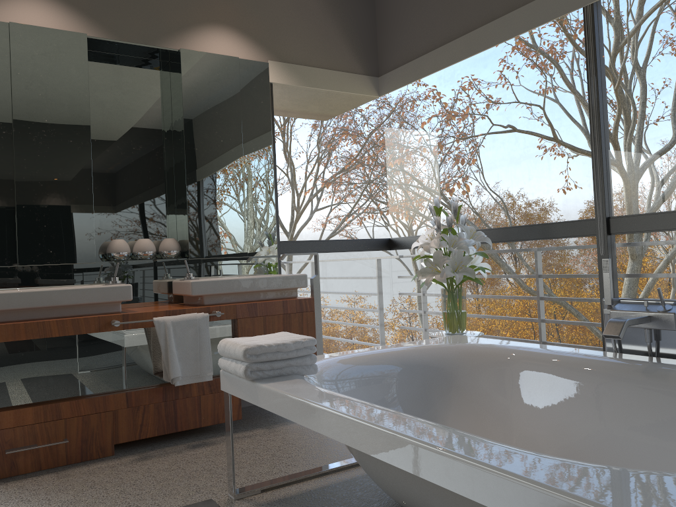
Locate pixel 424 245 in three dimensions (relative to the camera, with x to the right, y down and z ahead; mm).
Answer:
(488, -13, 3292)

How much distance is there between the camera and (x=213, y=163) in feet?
12.4

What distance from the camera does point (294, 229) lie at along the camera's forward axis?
2524cm

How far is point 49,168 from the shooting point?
3.26 meters

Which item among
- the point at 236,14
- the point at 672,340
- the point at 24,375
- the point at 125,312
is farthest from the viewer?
the point at 236,14

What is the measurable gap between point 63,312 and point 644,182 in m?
4.02

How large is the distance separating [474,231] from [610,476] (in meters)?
2.28

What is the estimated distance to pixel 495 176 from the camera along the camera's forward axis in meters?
5.72

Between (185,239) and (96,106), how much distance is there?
0.99 metres

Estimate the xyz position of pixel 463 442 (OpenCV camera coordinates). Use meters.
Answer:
(0.28, 0.44, 1.31)

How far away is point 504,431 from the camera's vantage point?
96.1 inches

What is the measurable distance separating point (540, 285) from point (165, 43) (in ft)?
16.9

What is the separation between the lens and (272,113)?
405 centimetres

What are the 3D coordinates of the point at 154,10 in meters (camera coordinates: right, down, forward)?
(-1.14, -1.47, 3.64)

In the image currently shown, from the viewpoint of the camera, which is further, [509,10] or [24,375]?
[509,10]

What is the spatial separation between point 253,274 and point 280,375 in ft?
5.83

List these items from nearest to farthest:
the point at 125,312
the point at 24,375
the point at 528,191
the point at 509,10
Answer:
the point at 24,375
the point at 125,312
the point at 509,10
the point at 528,191

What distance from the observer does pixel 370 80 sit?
4493 millimetres

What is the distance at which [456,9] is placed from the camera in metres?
3.82

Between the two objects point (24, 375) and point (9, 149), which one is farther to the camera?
point (9, 149)

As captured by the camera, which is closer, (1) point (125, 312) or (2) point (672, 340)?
(2) point (672, 340)

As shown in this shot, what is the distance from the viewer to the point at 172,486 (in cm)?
249

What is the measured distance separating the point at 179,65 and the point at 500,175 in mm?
3296
